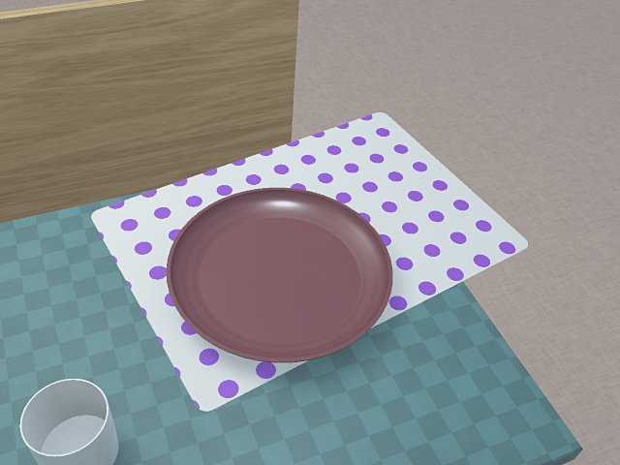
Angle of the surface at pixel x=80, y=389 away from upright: 0 deg
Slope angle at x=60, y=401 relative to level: 89 deg
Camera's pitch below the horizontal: 47 deg
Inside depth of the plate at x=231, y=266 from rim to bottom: 20 mm
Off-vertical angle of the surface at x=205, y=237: 68 deg
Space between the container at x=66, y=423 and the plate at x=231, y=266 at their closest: 124 mm
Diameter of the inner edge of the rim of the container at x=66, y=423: 73 mm
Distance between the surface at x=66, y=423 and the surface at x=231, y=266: 259 mm
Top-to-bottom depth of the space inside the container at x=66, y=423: 67 mm
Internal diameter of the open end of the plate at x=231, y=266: 263 mm
